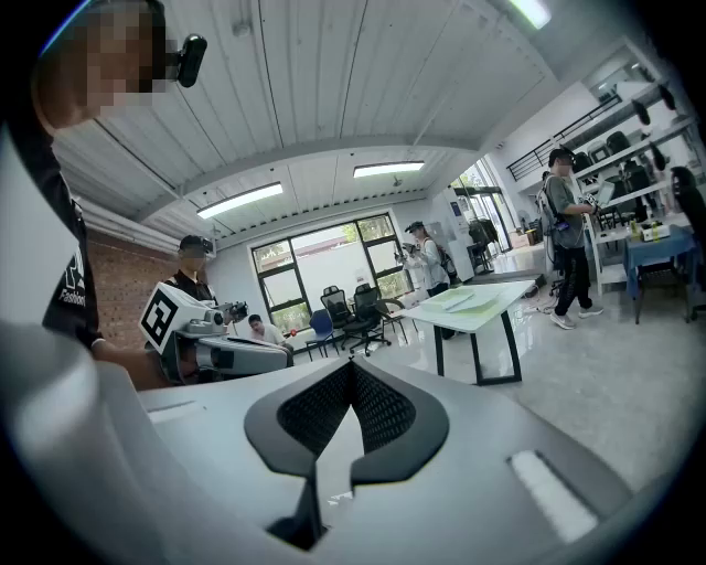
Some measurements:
| camera-to-point (325, 136) distance | 6 feet. |
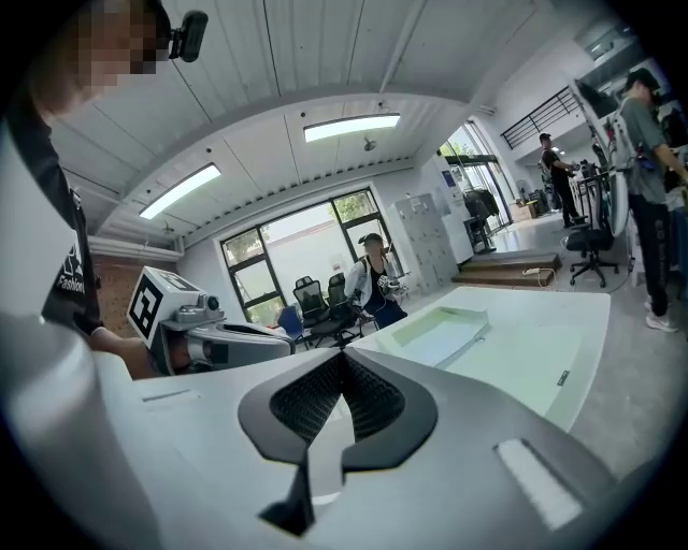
| camera-to-point (326, 201) distance | 11 feet. |
